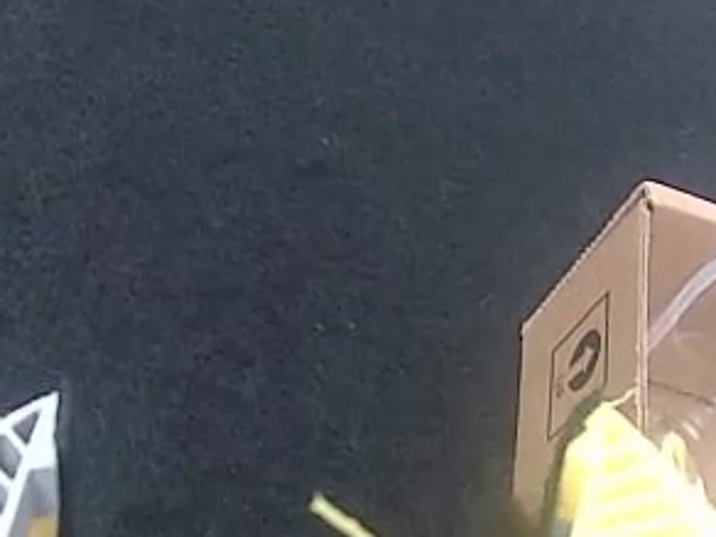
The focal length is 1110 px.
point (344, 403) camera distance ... 230 millimetres
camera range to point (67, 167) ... 238 millimetres
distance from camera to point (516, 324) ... 259 millimetres
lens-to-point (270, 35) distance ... 287 millimetres
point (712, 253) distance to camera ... 193 millimetres
